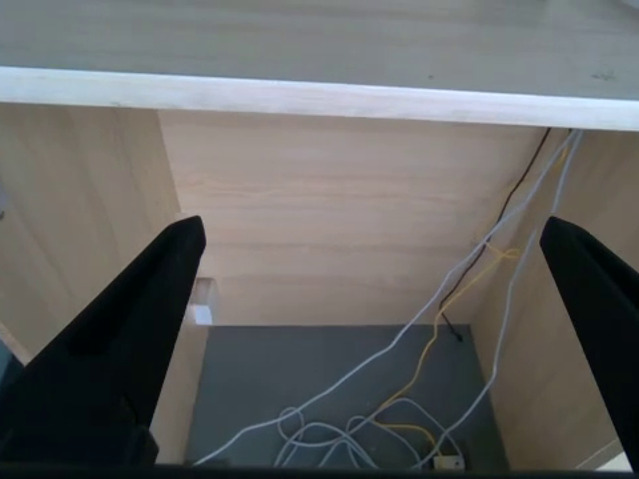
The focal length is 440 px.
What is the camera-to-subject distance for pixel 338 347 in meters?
1.165

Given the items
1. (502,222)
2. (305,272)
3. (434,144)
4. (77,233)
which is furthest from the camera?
(305,272)

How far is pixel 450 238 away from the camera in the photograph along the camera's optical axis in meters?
0.989

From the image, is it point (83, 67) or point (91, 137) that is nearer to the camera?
point (83, 67)

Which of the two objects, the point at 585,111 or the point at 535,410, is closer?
the point at 585,111

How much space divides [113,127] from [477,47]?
0.506 m

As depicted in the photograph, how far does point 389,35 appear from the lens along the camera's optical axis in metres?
0.266

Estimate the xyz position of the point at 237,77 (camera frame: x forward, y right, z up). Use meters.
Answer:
(0.205, -0.038, 0.075)

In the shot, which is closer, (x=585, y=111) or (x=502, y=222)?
(x=585, y=111)

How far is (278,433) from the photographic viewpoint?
1.031 metres

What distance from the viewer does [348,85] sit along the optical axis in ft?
0.675

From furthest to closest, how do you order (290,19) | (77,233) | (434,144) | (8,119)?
(434,144)
(77,233)
(8,119)
(290,19)

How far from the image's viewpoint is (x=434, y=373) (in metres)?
1.126

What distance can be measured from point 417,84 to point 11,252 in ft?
1.325

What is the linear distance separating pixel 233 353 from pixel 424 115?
1040mm

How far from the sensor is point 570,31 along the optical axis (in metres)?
0.291

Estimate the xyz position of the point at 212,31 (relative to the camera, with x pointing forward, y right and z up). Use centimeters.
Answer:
(25.5, -6.1, 11.9)

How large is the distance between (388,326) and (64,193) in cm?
91.4

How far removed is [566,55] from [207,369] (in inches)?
41.94

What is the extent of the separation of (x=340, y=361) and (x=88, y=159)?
2.650ft

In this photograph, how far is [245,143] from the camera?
792 millimetres

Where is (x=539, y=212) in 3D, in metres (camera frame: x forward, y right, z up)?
(0.874, 0.457, 0.055)

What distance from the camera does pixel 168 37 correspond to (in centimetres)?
24.6
